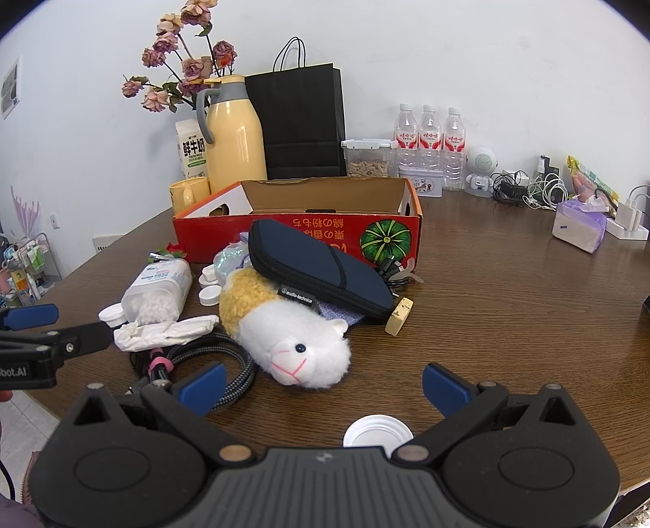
Planning a pinch grasp: is the plush alpaca narrower than the 8 cm finger gap?
Answer:
Yes
Give the depth of the navy pouch relative to the camera.
Answer:
The navy pouch is at a depth of 21.4 cm.
What is the distance between the camera and the plush alpaca?
Answer:
The distance from the camera to the plush alpaca is 18.7 cm.
Work out whether the white bottle cap at (375, 429) or the red cardboard box is the more distant one.
Answer:
Out of the white bottle cap at (375, 429) and the red cardboard box, the one further from the camera is the red cardboard box.
